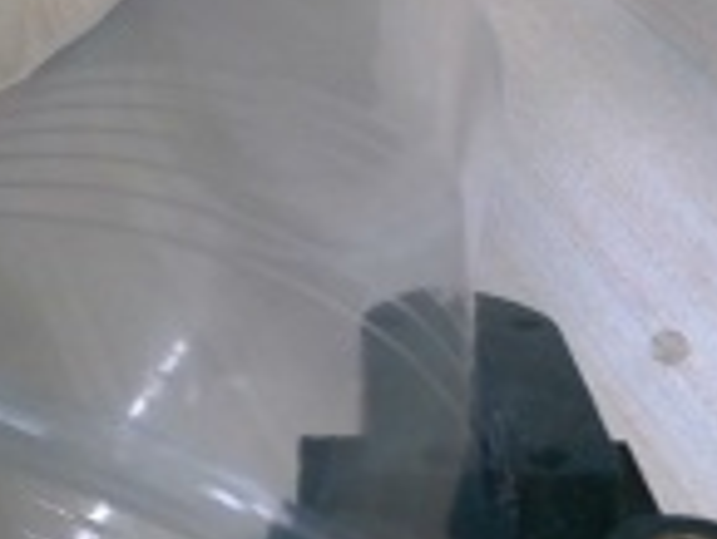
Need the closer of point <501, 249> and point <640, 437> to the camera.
Point <640, 437>.

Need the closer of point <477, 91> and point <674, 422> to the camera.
Point <674, 422>.

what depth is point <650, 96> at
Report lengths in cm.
20.7 cm.

